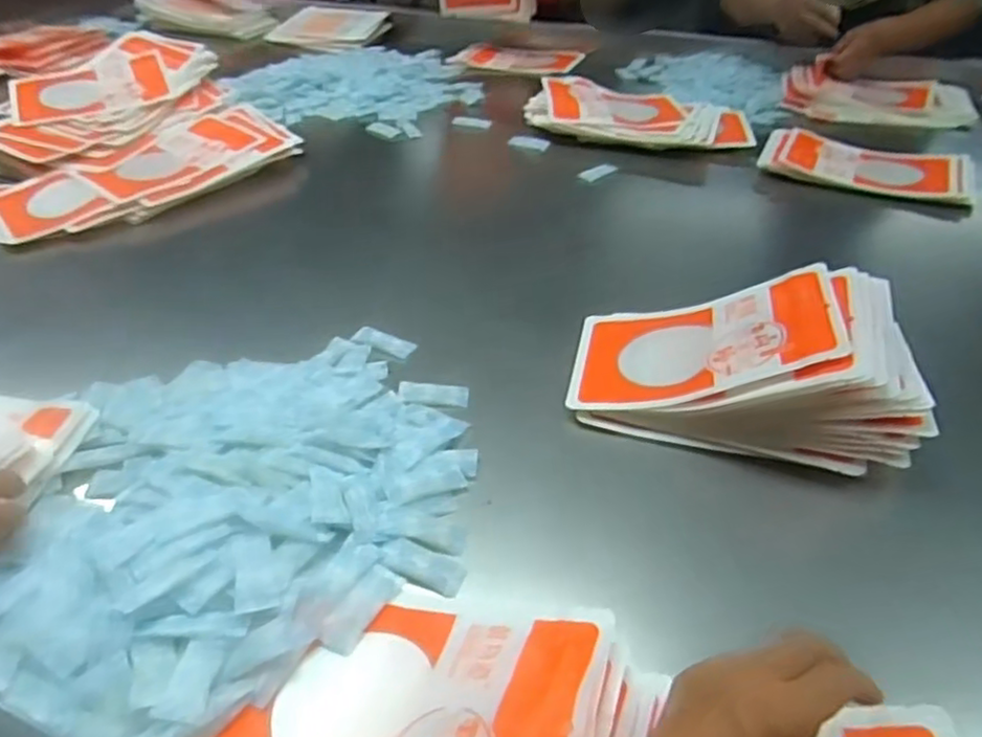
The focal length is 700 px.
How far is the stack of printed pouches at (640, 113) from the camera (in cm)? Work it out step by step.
Opposite edges: (530, 98), (755, 146)
True span ≈ 39.3 cm
Span in the image = sqrt((755 - 530)^2 + (146 - 98)^2) = 230 px
Depth = focal length * true span / span in the image = 700 * 39.3 / 230 = 119.6 cm
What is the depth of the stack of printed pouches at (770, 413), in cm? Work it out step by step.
Opposite edges: (604, 430), (883, 279)
True span ≈ 29.3 cm
Span in the image = sqrt((883 - 604)^2 + (430 - 279)^2) = 317 px
Depth = focal length * true span / span in the image = 700 * 29.3 / 317 = 64.7 cm
